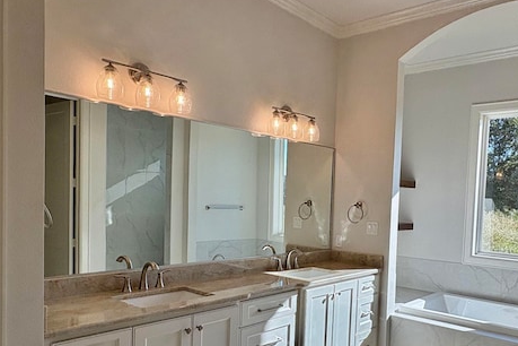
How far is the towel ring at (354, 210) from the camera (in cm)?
354.1
